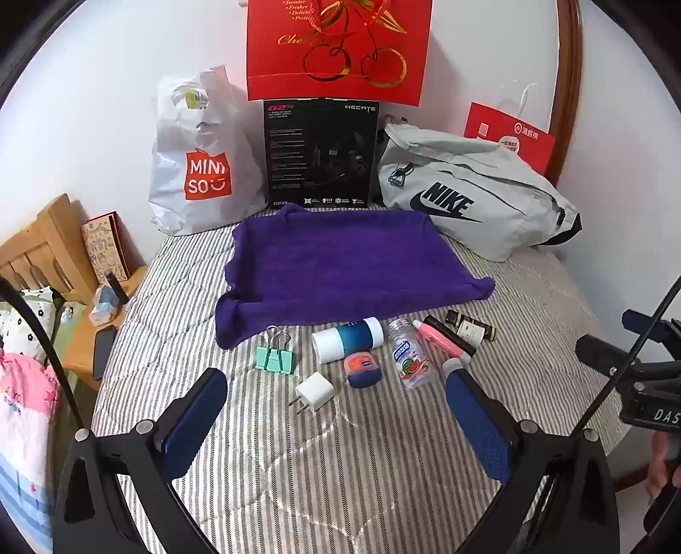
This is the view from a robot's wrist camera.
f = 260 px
the depth at the spot at column 294, row 506 in centimeters? Just the number. -> 18.0
How far is the spot at column 250, row 365 to the spot at column 493, row 306 in centimeters? Just the number. -> 36.3
Where along the depth axis is the spot at column 227, row 107, counting from the camera in centimeters? Just the number. -> 31.0
Tell me the distance from the viewpoint to the spot at column 499, row 129. Use centimeters. Just the number. -> 39.7
